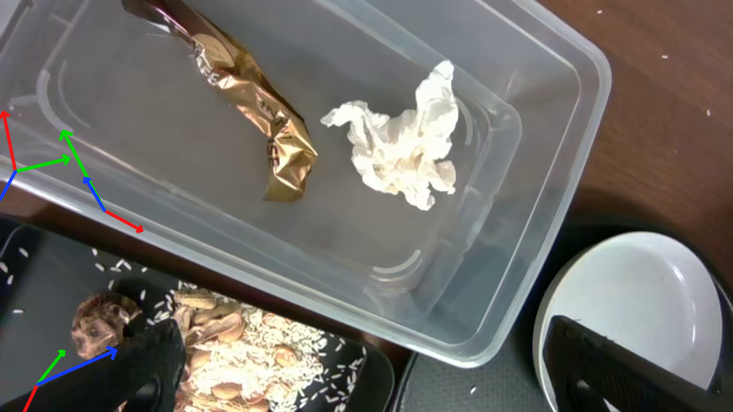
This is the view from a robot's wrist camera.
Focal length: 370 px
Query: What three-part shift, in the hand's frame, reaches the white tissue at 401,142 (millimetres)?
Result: Right by 23 millimetres, up by 4 millimetres, forward by 163 millimetres
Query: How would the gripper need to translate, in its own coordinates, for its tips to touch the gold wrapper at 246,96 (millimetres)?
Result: Left by 75 millimetres, up by 32 millimetres, forward by 168 millimetres
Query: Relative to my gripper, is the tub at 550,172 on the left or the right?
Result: Right
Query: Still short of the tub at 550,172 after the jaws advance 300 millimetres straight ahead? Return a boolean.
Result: False
